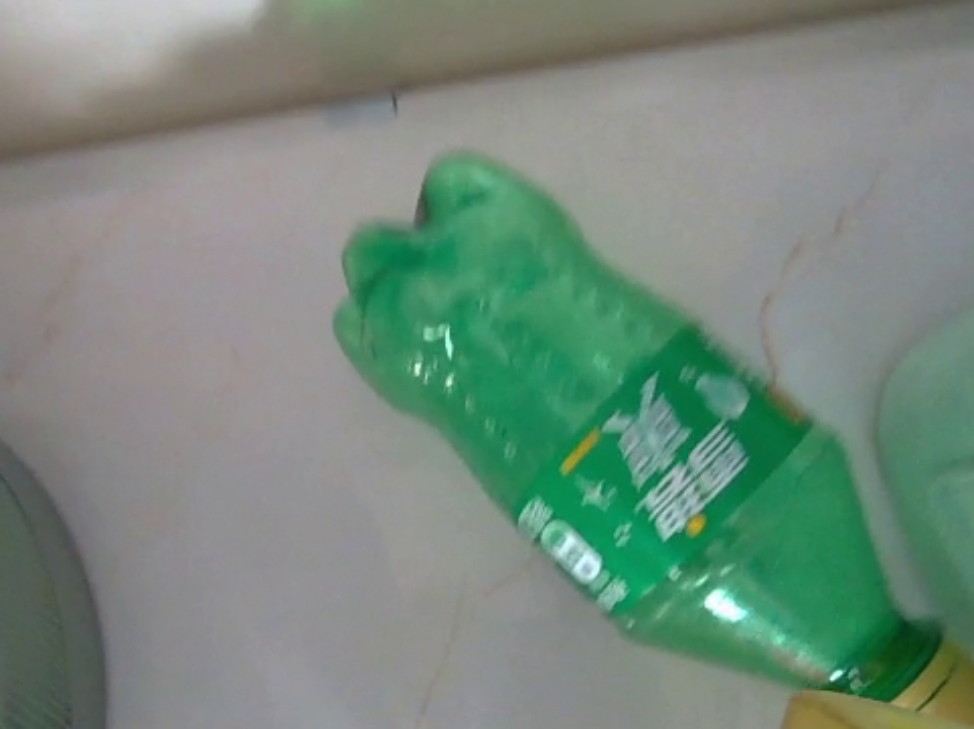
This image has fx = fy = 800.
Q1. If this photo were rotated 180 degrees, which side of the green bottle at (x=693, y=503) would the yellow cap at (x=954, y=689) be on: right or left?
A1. Left

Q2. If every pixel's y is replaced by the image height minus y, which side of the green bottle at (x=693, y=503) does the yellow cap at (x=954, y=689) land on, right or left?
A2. Right

